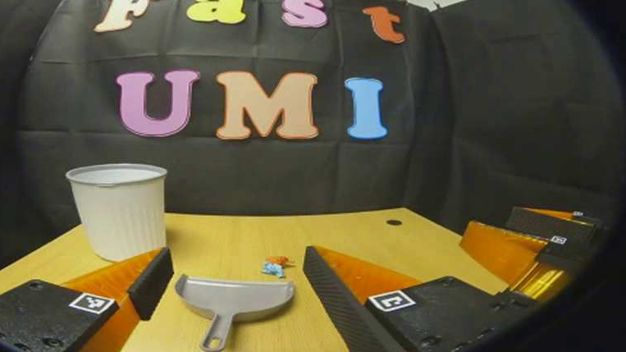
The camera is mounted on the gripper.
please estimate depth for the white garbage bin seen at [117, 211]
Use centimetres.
The white garbage bin seen at [117, 211] sits 34.8 centimeters from the camera.

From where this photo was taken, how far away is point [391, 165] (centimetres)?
The camera's distance to point [391, 165] comes out to 86.8 centimeters.

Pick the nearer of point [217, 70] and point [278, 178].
Of point [217, 70] and point [278, 178], the shallower in depth is point [217, 70].

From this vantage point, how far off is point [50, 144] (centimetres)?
The image puts point [50, 144] at a depth of 48.9 centimeters.

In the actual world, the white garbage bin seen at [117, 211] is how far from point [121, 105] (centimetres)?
The straight-line distance between the white garbage bin seen at [117, 211] and point [121, 105] is 41.6 centimeters.

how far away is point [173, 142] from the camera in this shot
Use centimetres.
Point [173, 142] has a depth from the camera of 62.7 centimeters.

